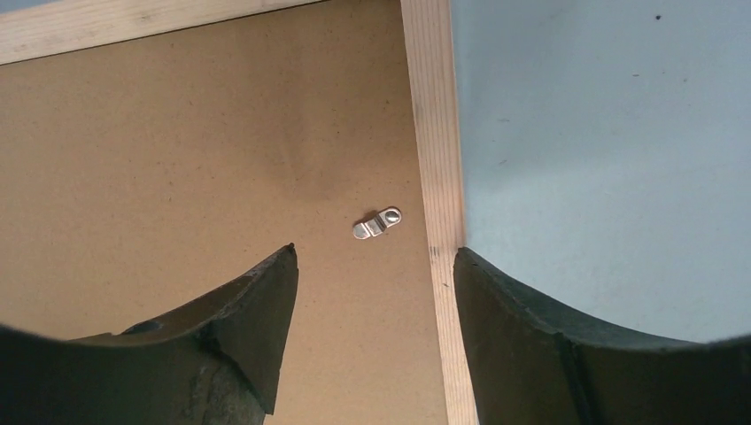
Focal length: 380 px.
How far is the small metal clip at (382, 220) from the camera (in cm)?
18.3
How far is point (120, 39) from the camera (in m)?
0.157
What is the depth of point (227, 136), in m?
0.169
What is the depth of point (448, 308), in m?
0.190
